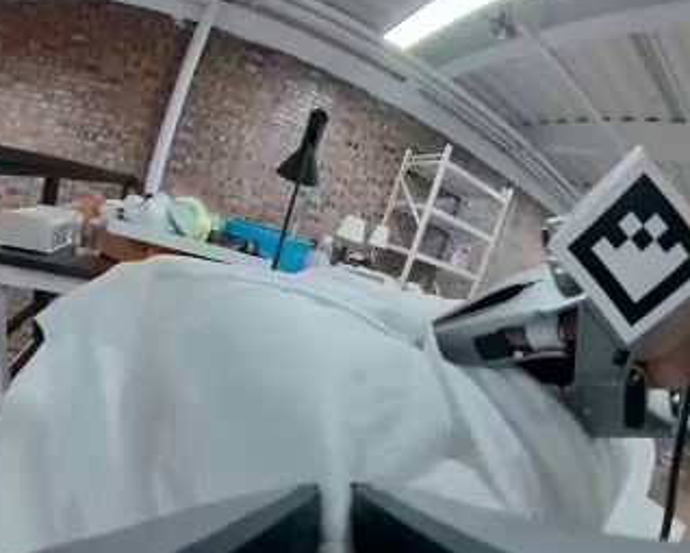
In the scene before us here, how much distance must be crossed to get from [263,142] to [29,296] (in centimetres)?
216.5

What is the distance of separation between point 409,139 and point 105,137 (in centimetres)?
277.1

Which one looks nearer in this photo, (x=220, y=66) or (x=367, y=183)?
(x=220, y=66)

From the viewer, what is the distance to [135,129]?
2306mm

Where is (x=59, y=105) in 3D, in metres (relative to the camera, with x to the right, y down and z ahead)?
(-2.220, -1.465, 1.992)

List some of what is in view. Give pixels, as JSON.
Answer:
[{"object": "pillowcase", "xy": [207, 387]}]

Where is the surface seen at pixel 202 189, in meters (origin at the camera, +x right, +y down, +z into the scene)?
(-1.183, -0.758, 2.627)

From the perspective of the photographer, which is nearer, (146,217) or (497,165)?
(146,217)

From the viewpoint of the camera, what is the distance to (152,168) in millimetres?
2301

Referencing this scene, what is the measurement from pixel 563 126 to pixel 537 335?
13.495 ft

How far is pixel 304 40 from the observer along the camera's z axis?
265.6cm

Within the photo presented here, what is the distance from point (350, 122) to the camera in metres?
3.02

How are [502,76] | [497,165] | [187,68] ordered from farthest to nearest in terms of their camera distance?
[497,165] → [502,76] → [187,68]

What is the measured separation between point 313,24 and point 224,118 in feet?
3.44

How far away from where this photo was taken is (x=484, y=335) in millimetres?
195

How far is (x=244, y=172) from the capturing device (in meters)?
2.73

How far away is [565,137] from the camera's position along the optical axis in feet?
10.32

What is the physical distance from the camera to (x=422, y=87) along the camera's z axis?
3096 millimetres
